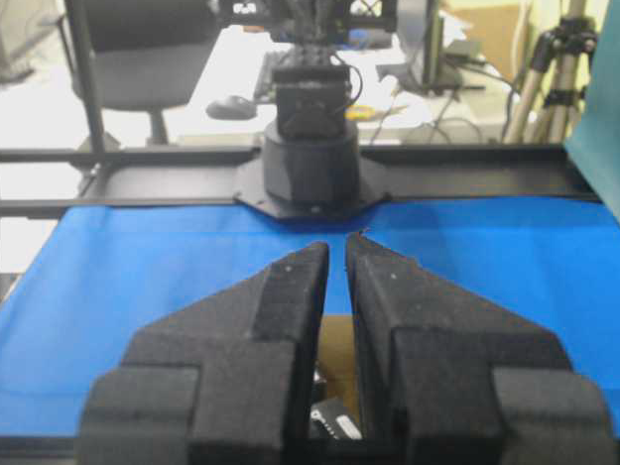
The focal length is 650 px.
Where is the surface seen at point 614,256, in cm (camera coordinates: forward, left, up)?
(73.2, -34.5, -2.7)

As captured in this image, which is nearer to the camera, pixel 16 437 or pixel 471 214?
pixel 16 437

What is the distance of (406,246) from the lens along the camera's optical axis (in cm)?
74.4

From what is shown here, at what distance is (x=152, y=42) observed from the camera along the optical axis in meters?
2.255

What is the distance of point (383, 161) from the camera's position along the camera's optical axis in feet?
3.106

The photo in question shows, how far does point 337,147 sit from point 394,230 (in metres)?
0.121

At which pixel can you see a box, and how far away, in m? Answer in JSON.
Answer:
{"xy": [336, 421], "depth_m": 0.440}

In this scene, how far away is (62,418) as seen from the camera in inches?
19.80

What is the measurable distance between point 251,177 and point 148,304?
277 millimetres

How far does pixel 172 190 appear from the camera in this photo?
0.853 meters

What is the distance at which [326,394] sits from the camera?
20.82 inches

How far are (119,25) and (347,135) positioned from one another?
5.574 ft

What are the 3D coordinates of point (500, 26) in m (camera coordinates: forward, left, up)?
(2.512, -0.738, 0.800)

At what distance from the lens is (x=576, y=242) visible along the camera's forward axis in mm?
757

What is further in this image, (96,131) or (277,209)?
(96,131)

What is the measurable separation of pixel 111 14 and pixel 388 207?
5.571 feet

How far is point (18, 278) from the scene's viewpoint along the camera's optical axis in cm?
67.9

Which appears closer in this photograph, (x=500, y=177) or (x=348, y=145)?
(x=348, y=145)
